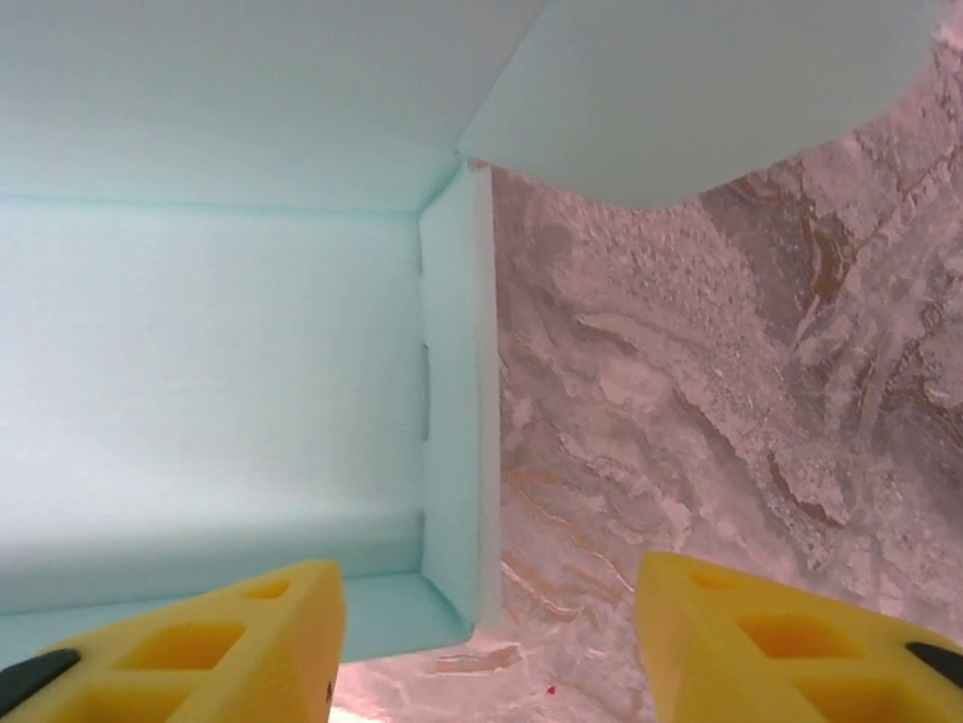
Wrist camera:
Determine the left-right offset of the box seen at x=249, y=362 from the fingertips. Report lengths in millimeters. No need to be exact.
62mm to the left
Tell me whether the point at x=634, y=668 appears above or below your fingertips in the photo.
below
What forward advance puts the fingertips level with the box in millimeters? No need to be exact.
about 69mm
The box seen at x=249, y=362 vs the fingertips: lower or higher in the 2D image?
higher
